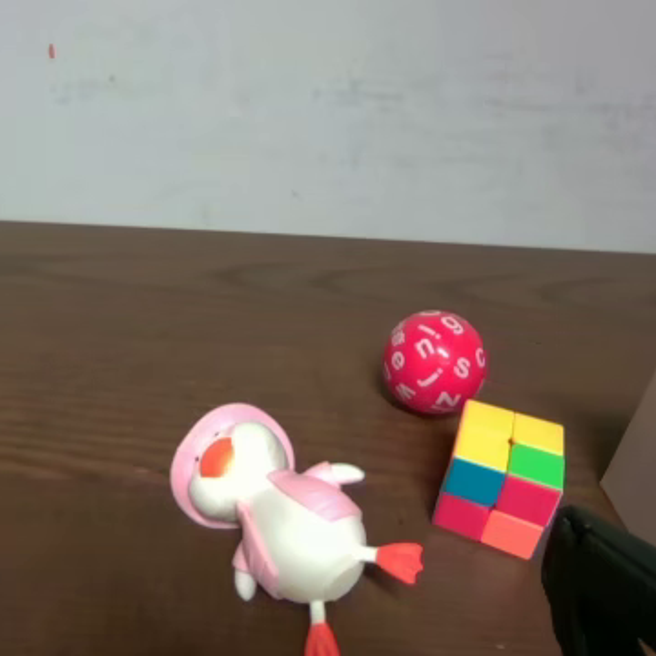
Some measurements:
Q: If this photo were placed immediately to the left of another photo, would the red toy be closer to the join than to this photo's outer edge?
(A) no
(B) yes
A: (B)
Q: With a left-right mirroring error, which side of the gripper would the red toy show up on in the camera image, right or left?
(A) right
(B) left
A: (B)
